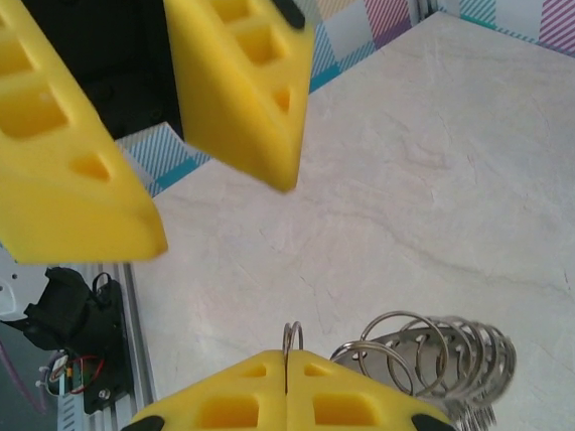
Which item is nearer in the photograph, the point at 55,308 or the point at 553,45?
the point at 55,308

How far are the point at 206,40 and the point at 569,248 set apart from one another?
436 millimetres

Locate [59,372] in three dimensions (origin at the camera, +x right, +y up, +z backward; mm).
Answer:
(-304, -209, -514)

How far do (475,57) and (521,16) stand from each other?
0.085 metres

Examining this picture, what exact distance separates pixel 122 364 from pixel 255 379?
51.2cm

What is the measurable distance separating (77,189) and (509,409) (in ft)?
1.280

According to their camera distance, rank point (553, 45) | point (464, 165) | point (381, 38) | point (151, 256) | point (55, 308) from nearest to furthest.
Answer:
point (151, 256) < point (55, 308) < point (464, 165) < point (553, 45) < point (381, 38)

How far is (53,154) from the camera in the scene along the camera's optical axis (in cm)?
6.5

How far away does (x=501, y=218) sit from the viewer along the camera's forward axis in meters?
0.446

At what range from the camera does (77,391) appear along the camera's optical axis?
505 mm

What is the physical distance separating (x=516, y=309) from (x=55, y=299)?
504 millimetres

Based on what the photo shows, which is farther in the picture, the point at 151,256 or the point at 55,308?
the point at 55,308

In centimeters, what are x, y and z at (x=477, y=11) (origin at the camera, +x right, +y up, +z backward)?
(32.6, 34.9, -68.6)

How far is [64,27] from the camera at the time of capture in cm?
10.9

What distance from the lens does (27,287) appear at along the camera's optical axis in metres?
0.433

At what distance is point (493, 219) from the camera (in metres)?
0.449

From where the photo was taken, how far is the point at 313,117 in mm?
694

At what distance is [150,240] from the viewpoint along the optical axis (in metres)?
0.069

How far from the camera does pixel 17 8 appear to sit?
7.6cm

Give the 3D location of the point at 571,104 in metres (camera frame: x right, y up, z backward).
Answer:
(0.357, 0.140, -0.504)

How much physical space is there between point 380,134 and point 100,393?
20.82 inches

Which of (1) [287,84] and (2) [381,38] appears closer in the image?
(1) [287,84]

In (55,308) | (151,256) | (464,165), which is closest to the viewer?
(151,256)
